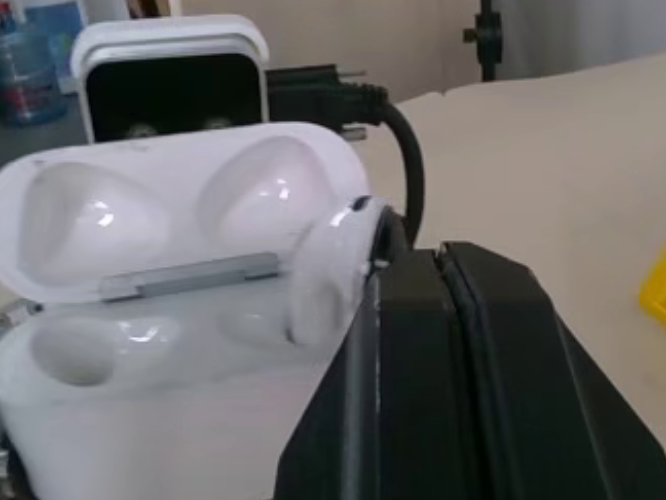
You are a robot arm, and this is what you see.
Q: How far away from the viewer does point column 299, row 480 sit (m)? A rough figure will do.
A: 0.06 m.
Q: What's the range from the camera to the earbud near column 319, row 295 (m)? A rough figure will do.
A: 0.12 m.
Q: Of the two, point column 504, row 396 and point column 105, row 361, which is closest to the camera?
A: Point column 504, row 396.
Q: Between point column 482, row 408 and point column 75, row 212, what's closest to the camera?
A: Point column 482, row 408.
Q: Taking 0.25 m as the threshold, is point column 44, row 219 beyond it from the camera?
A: No.
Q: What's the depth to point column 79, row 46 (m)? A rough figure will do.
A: 0.19 m.
